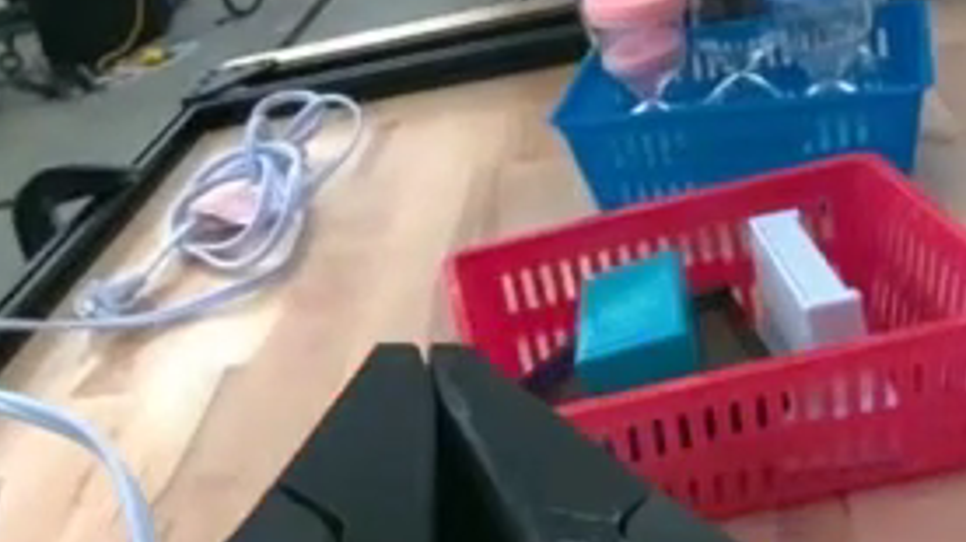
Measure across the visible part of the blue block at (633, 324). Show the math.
True size: about 3.4 cm
Edges: (579, 333), (690, 315)
Size in pixels = sqrt((690 - 579)^2 + (333 - 315)^2) = 112 px
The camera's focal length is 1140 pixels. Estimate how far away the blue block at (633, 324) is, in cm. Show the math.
Depth = focal length * true size / size in pixels = 1140 * 3.4 / 112 = 34.6 cm
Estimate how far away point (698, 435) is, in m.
0.309
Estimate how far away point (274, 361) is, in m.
0.483
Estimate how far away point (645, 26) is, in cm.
47.2
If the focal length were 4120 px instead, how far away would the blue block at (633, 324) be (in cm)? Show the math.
Depth = focal length * true size / size in pixels = 4120 * 3.4 / 112 = 125.1 cm
